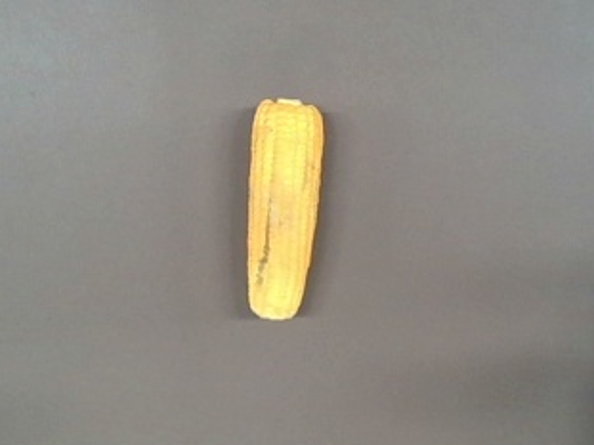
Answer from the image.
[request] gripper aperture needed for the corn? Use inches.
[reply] 1.8 inches
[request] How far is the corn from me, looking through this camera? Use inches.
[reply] 19.6 inches
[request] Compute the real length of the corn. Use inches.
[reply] 6.1 inches
